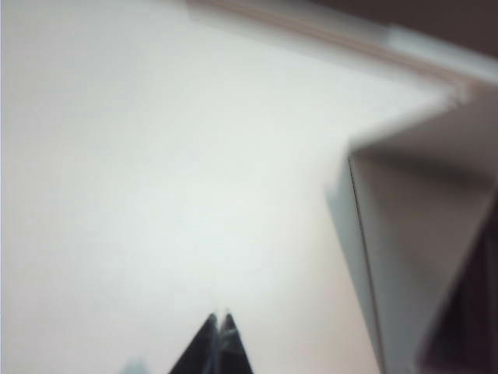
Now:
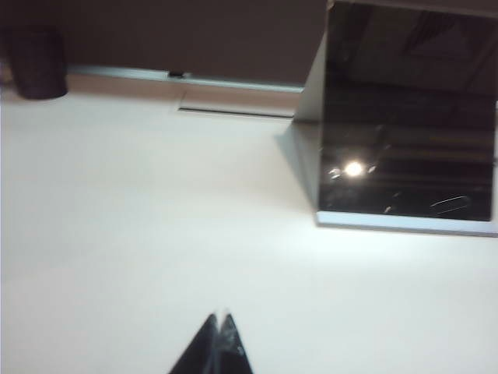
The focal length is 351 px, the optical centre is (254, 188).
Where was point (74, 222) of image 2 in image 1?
[42, 91]
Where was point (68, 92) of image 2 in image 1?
out of view
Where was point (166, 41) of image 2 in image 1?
out of view
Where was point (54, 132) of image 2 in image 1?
out of view
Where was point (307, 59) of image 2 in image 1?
out of view
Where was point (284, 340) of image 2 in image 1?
[262, 263]
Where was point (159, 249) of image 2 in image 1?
[139, 143]
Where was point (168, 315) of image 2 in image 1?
[141, 215]
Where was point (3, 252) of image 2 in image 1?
out of view
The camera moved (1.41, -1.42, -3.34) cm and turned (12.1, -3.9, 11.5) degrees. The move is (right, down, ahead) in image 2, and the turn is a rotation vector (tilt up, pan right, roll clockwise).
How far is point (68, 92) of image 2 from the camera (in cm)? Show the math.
Same point in image 1: out of view, so can't triangulate
Depth ≈ 57.8 cm
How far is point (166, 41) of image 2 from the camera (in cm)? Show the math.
Same point in image 1: out of view, so can't triangulate
Depth ≈ 62.2 cm
